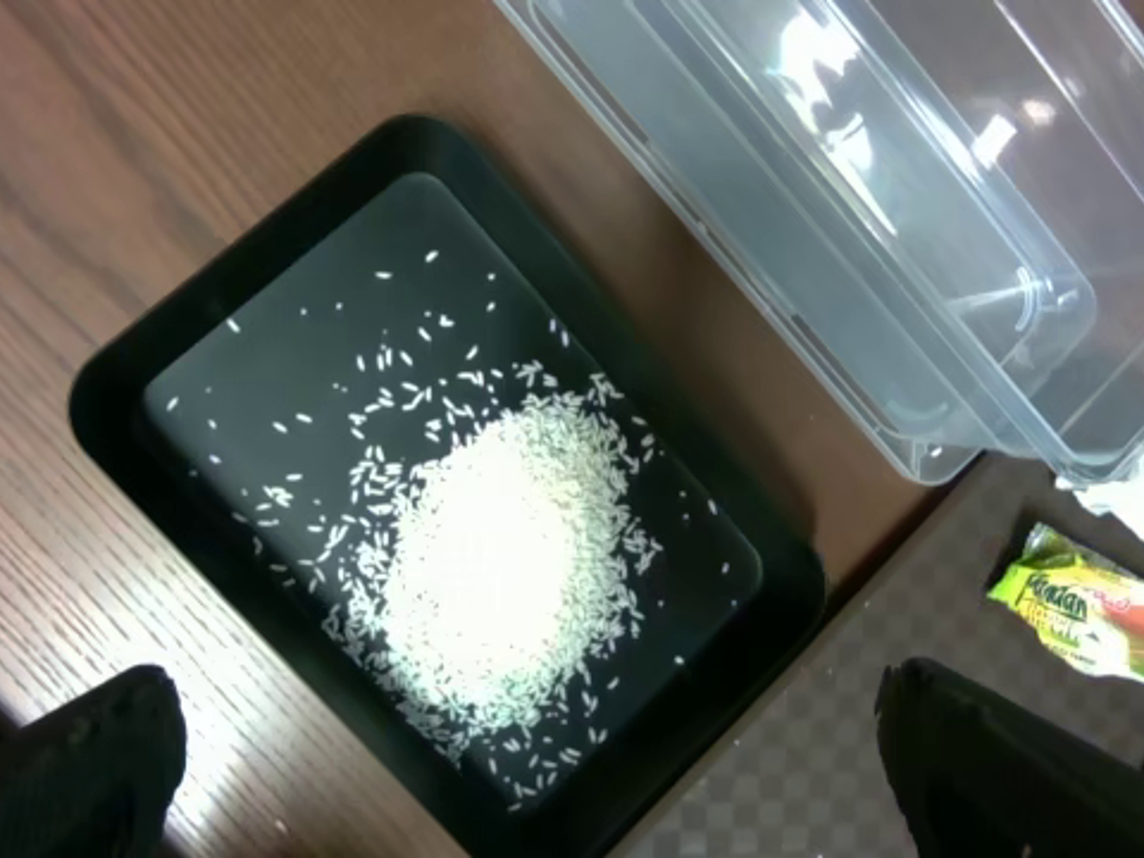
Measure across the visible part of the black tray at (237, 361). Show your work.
True size ≈ 29.1 cm
Edge pixels: (231, 247), (705, 747)
Size in pixels = sqrt((705 - 231)^2 + (747 - 247)^2) = 689 px
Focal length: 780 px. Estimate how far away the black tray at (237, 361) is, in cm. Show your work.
Distance from the camera = focal length * true size / size in pixels = 780 * 29.1 / 689 = 32.9 cm
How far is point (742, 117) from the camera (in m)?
0.278
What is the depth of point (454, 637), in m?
0.337
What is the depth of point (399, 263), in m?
0.336
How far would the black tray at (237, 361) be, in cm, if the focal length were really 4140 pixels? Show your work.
Distance from the camera = focal length * true size / size in pixels = 4140 * 29.1 / 689 = 174.9 cm
